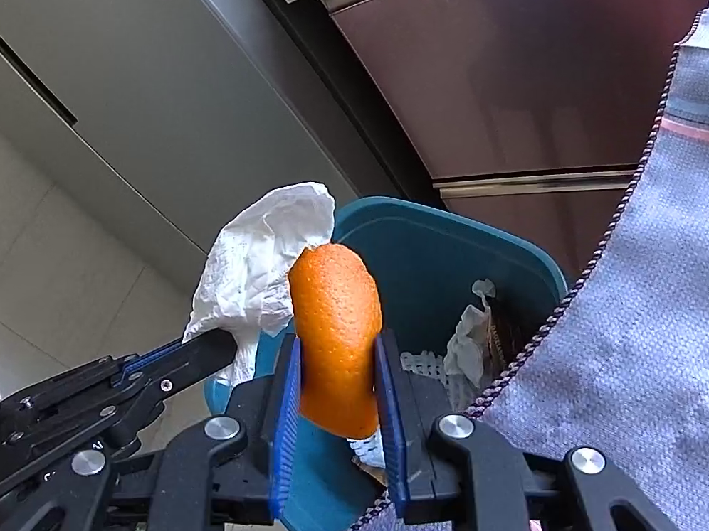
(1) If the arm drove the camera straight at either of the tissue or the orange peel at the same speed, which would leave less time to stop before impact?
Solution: the orange peel
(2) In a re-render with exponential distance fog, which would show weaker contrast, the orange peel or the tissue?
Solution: the tissue
